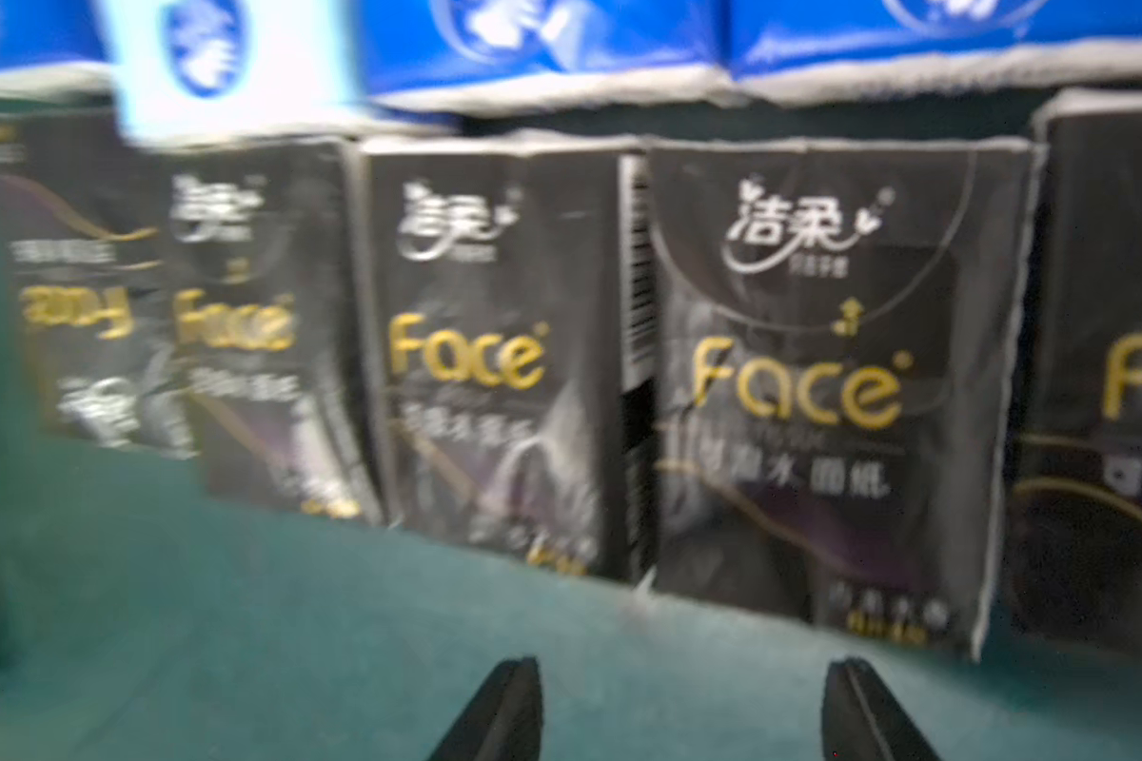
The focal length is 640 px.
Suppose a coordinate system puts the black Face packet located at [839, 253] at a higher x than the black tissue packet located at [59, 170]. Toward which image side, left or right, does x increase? Right.
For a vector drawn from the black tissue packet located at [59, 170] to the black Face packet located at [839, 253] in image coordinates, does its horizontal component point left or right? Right.
